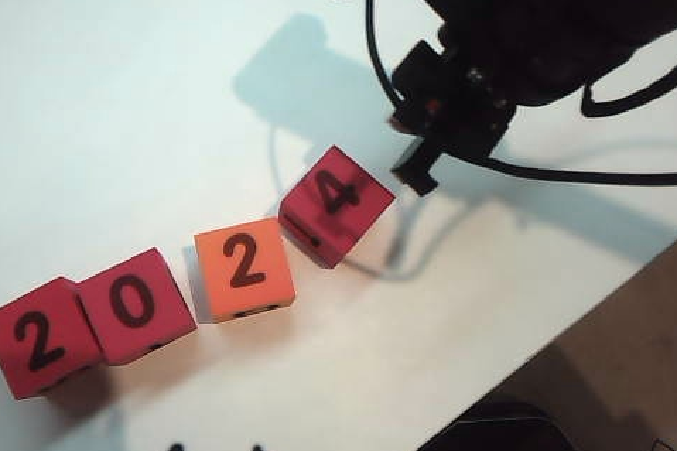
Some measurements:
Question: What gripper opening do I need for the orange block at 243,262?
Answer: About 4.9 centimetres.

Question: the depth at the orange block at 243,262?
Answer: About 37.9 centimetres.

